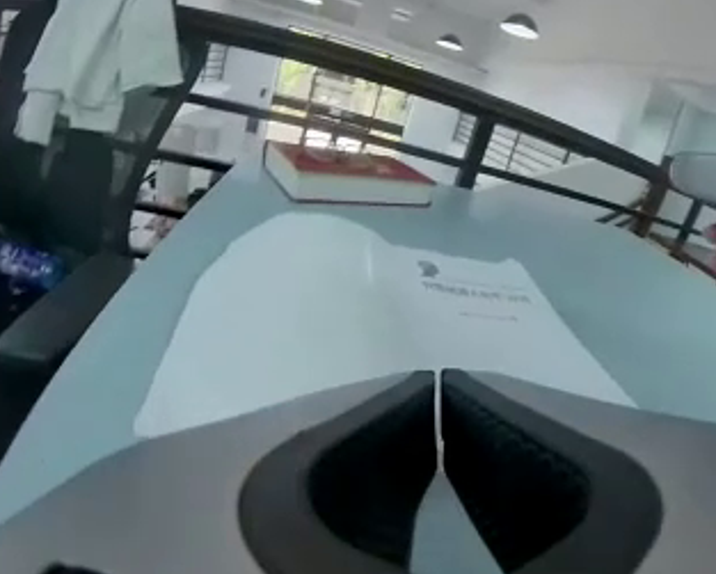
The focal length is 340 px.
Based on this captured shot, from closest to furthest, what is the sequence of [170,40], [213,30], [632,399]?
1. [632,399]
2. [170,40]
3. [213,30]

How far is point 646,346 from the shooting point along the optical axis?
0.330 m

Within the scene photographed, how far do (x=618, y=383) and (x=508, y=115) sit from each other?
2.938 ft

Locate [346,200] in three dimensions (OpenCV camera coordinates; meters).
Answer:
(-0.020, -0.133, 0.529)

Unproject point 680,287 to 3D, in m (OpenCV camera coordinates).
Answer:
(0.681, 0.036, 0.548)

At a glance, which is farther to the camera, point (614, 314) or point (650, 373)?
point (614, 314)

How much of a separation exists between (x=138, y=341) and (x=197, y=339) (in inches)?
1.59

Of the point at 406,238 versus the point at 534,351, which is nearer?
the point at 534,351

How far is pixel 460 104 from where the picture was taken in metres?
0.872

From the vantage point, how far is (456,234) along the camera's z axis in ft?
1.723

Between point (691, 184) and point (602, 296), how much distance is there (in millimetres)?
357

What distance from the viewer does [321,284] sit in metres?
0.305

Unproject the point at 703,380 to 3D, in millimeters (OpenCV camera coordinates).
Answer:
(386, 136, 282)

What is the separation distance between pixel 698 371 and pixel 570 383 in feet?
0.762

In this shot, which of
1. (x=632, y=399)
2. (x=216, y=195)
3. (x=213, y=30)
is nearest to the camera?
(x=632, y=399)

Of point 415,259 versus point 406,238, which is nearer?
point 415,259

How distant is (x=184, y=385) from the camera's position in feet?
0.659

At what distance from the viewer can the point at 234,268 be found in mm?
301

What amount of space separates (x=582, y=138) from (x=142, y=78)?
124.4 cm

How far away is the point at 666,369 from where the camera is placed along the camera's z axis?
29.5cm

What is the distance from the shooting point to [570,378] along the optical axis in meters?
0.261

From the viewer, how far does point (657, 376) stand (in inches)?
11.16

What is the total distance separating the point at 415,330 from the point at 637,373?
0.240 metres
